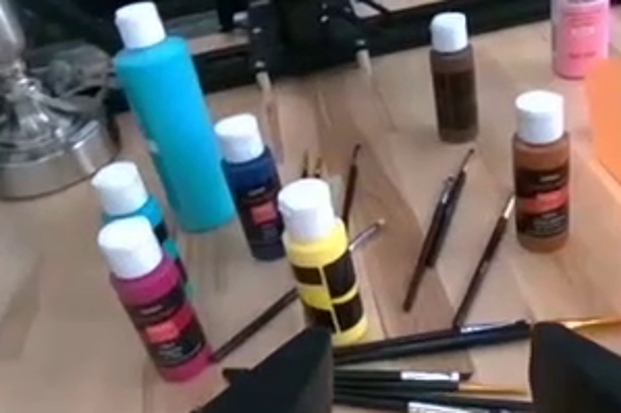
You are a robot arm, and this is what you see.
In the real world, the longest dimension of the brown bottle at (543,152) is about ten centimetres.
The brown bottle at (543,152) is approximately three centimetres in width.
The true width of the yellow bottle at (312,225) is three centimetres.
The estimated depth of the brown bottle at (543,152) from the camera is thirty-nine centimetres.
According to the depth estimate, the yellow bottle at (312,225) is thirty-four centimetres from the camera.
